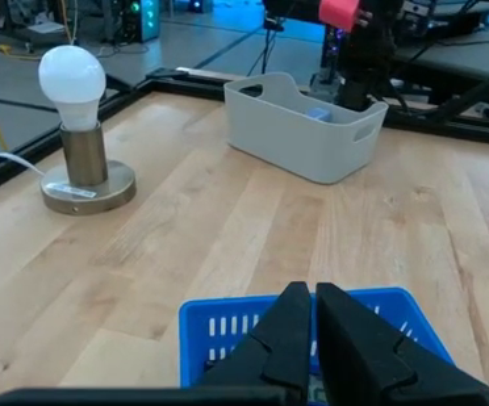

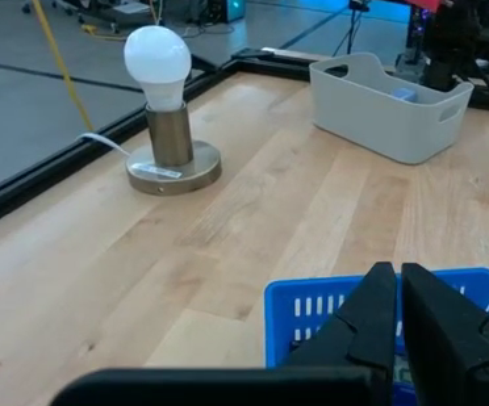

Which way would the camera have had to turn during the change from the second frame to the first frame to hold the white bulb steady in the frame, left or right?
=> Left.
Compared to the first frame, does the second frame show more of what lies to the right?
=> No.
